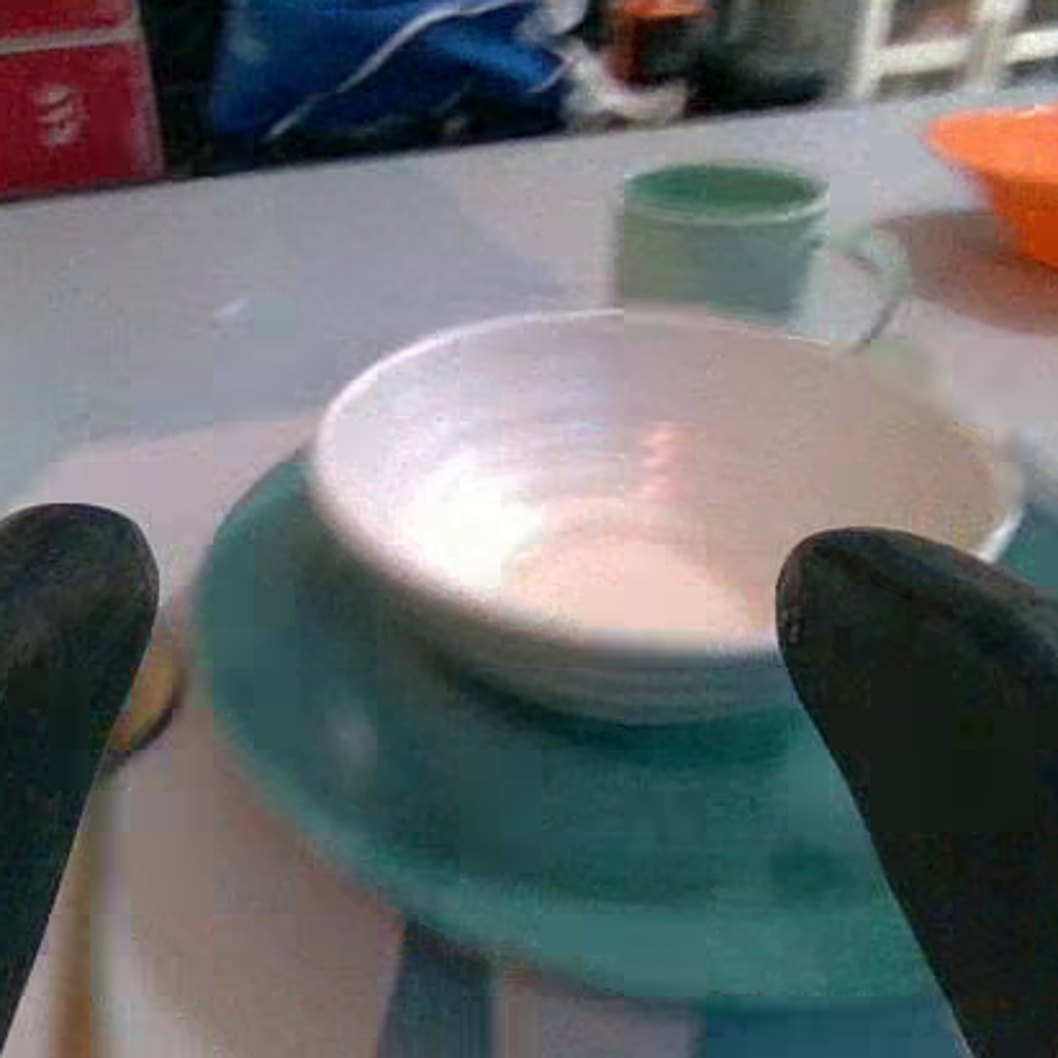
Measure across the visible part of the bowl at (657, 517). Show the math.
Physical size: about 14.4 cm
Edges: (322, 517), (1018, 517)
Size in pixels = 1018 - 322 = 696 px
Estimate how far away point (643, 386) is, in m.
0.306
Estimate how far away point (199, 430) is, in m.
0.424
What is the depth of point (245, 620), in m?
0.261
